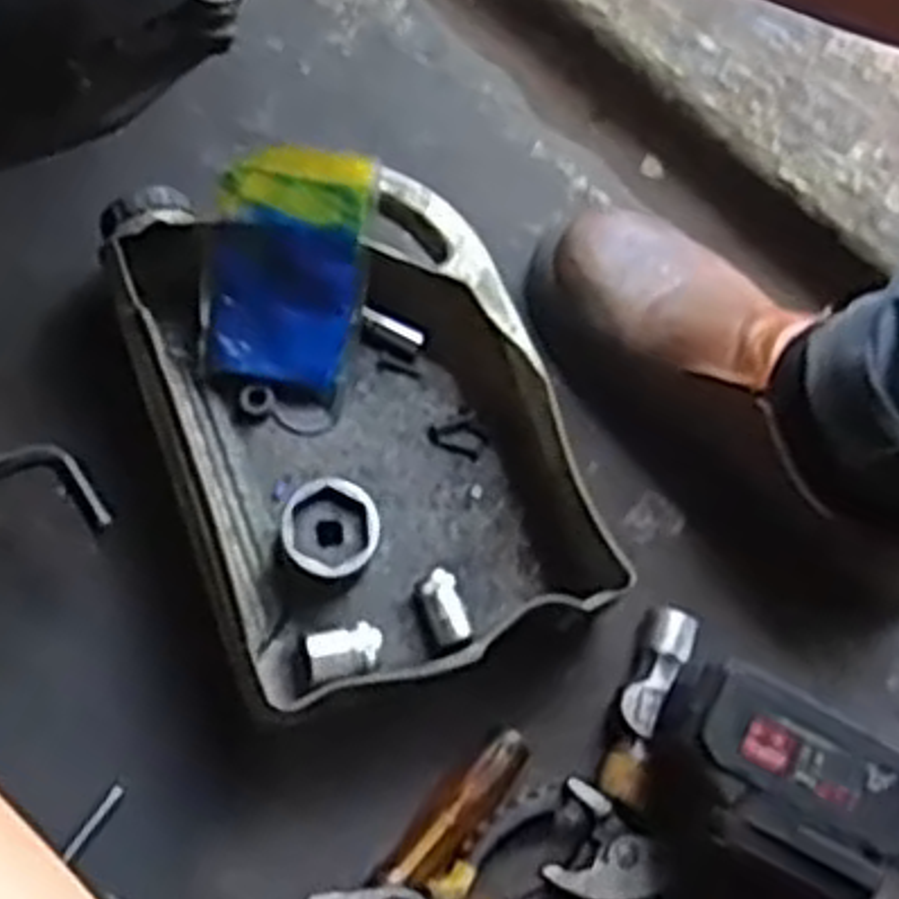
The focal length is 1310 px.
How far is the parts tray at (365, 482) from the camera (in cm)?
74.6
